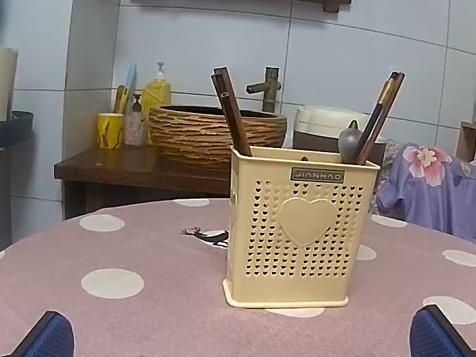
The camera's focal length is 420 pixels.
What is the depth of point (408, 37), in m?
1.355
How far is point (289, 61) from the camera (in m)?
1.380
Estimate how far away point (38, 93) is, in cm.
100.1
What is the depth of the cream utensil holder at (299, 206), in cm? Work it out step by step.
Physical size ≈ 13.5 cm
Opposite edges: (229, 225), (361, 234)
Size in the image = √((361 - 229)² + (234 - 225)²) = 132 px
Distance from the camera = focal length × physical size / size in the image = 420 × 13.5 / 132 = 43.0 cm
